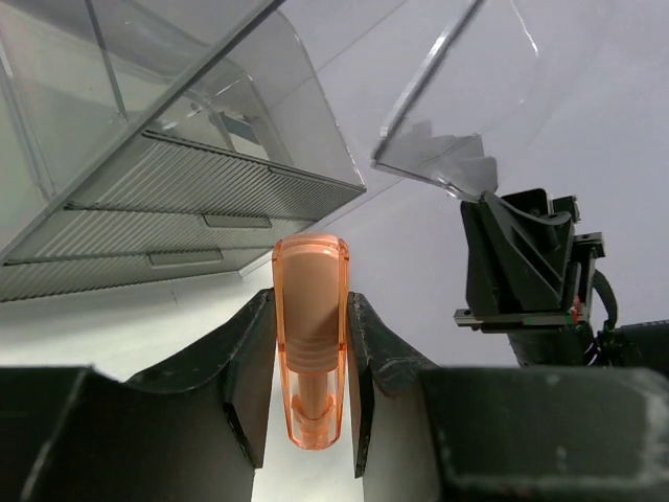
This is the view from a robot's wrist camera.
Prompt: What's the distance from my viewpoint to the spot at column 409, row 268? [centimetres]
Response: ~57.1 cm

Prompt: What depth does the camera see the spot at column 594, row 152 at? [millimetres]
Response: ~473 mm

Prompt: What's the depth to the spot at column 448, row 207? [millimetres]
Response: ~547 mm

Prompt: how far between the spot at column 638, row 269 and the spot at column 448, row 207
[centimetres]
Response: ~22.3 cm

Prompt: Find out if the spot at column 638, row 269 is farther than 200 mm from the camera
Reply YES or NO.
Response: YES

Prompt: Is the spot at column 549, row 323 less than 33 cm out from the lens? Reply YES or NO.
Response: YES

